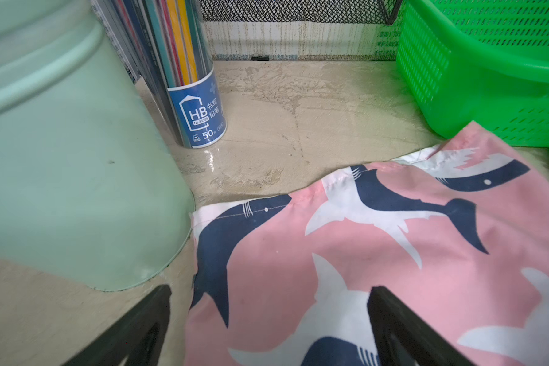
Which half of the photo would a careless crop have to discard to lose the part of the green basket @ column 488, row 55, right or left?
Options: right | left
right
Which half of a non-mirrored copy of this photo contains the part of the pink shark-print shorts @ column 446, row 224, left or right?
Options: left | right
right
